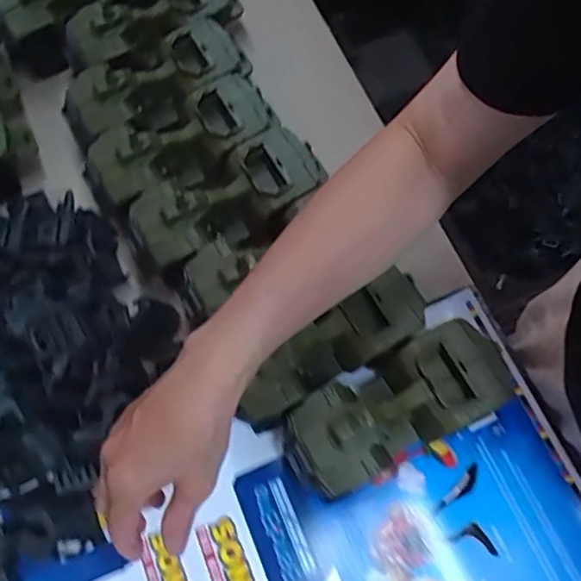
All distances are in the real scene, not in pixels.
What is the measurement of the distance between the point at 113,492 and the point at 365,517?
0.784 feet

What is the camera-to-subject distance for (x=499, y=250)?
1.05 m

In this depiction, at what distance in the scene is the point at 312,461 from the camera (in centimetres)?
44.4

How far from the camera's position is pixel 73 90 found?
0.58m

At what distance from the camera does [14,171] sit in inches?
23.87

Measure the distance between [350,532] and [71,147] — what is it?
492 millimetres

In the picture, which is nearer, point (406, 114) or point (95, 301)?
point (406, 114)

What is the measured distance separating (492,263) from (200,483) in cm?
83.1

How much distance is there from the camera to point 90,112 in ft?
1.85

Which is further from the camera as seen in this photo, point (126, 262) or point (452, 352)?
point (126, 262)

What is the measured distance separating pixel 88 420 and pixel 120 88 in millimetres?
312

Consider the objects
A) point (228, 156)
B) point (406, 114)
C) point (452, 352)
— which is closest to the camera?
point (406, 114)

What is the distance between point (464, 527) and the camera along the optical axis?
19.12 inches

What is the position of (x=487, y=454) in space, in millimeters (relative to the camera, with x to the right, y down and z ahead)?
(170, 141, 510)

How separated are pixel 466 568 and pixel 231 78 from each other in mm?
483

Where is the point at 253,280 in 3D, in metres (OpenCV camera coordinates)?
(-0.023, -0.006, 0.367)

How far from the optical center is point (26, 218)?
0.57m

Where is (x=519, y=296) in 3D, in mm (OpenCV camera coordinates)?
(406, 11, 1052)

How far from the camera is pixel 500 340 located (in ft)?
1.77

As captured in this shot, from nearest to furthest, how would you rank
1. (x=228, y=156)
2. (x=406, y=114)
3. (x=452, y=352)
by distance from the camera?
1. (x=406, y=114)
2. (x=452, y=352)
3. (x=228, y=156)

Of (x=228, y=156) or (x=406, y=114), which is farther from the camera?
(x=228, y=156)

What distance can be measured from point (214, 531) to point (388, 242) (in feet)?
0.94

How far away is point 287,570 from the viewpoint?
1.582 feet
